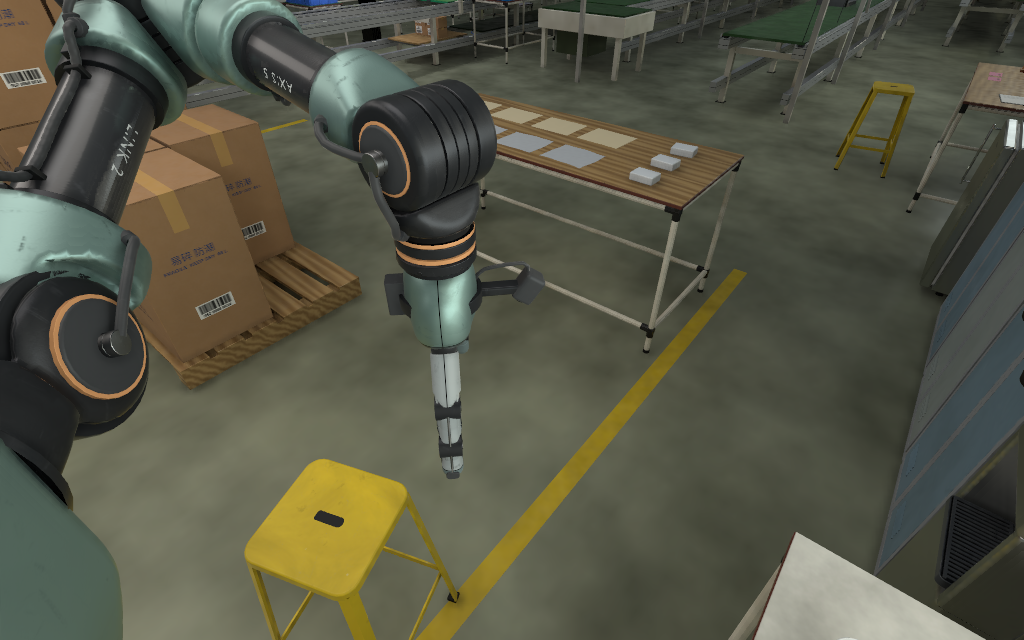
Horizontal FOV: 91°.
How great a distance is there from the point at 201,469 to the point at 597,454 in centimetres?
156.0

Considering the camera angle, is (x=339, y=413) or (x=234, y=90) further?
(x=234, y=90)

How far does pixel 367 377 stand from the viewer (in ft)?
7.819

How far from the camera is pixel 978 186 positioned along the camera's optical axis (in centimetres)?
255.2

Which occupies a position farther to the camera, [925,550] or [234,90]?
[234,90]

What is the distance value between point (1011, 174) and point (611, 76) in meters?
5.004

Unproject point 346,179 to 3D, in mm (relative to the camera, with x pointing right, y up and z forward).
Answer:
(-1355, 1151, 4160)

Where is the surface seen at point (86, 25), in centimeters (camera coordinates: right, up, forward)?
(-30.2, 20.9, 36.1)

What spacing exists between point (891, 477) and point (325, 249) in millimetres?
3172

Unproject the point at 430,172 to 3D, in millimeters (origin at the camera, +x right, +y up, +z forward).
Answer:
(-48, 86, 297)

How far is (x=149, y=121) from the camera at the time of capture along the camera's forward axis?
394mm

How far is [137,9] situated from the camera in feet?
1.291

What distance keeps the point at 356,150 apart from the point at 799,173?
483.1 centimetres

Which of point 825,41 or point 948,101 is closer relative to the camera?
point 825,41

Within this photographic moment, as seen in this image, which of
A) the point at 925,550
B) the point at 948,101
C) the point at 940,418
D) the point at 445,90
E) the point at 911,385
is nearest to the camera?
the point at 445,90

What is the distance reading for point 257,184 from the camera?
2.743 meters

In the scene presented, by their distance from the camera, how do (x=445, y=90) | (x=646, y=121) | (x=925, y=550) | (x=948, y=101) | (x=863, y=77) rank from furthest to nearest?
1. (x=863, y=77)
2. (x=948, y=101)
3. (x=646, y=121)
4. (x=925, y=550)
5. (x=445, y=90)

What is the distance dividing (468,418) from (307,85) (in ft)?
6.355

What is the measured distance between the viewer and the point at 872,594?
0.861m

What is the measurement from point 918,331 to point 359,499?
2915mm

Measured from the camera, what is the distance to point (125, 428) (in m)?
2.143

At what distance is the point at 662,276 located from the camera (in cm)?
223.6

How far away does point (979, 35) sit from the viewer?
365.14 inches
